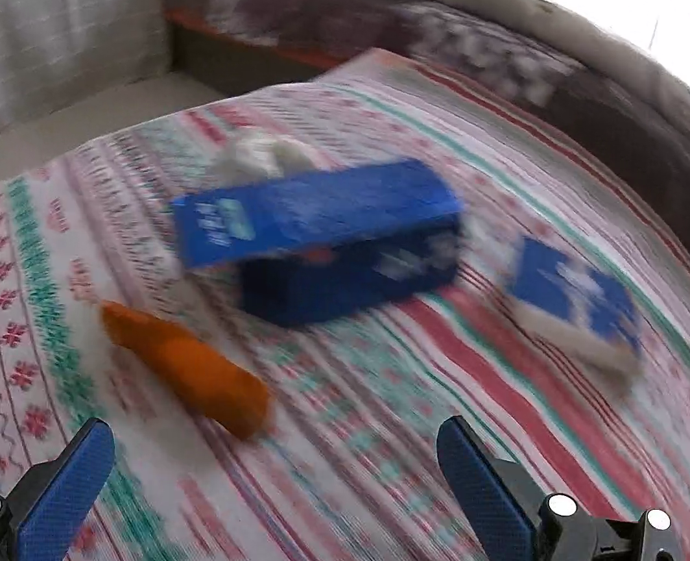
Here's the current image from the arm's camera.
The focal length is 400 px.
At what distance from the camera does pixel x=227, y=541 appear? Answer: 11.9 cm or so.
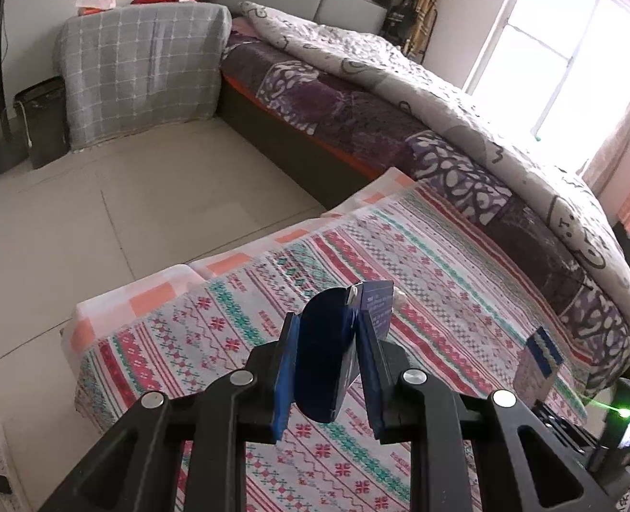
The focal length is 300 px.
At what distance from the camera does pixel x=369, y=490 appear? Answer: 22.0 cm or so.
